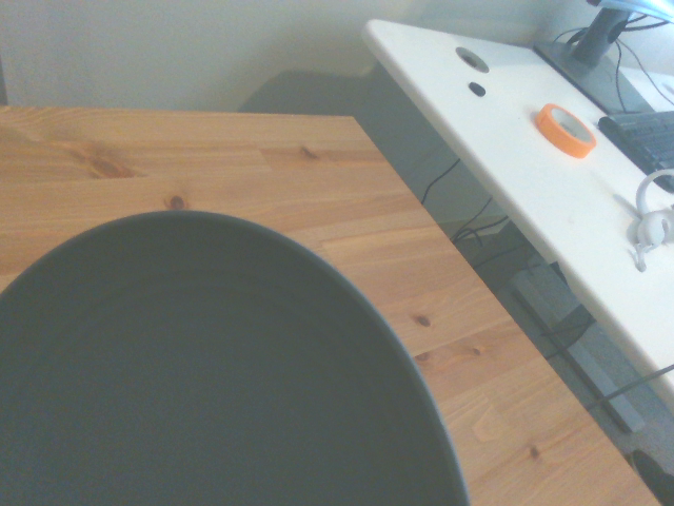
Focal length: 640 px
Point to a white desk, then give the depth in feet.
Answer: 507,158, 3.0 ft
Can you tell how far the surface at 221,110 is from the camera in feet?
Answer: 3.7
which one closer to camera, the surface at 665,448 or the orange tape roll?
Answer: orange tape roll
